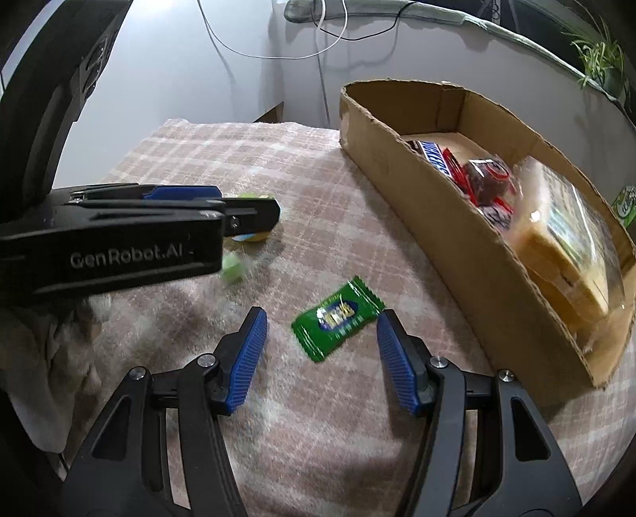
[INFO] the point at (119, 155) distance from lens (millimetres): 259
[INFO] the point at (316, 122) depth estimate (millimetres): 651
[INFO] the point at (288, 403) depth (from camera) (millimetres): 100
